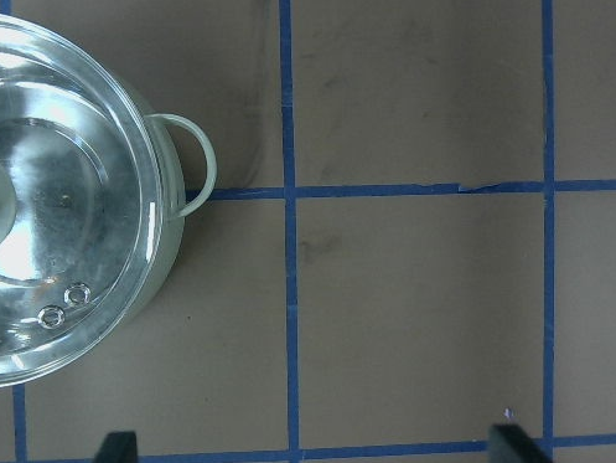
The arm's lateral step to align the jaws with the pot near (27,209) is 0.189 m to the left.
To be aimed dead at the pot, I should move in my camera view up.
The approach-axis offset between the TCP and the pot is 0.269 m.
